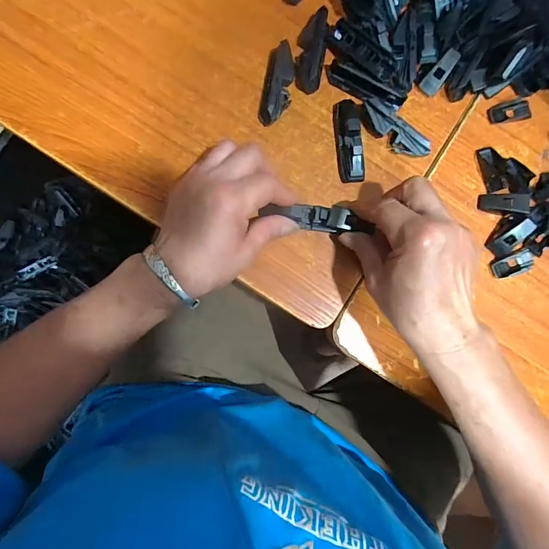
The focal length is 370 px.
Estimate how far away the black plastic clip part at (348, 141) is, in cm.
33.4
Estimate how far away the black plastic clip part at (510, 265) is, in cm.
34.3
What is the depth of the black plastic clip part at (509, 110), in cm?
35.4
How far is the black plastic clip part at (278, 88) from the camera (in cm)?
33.5
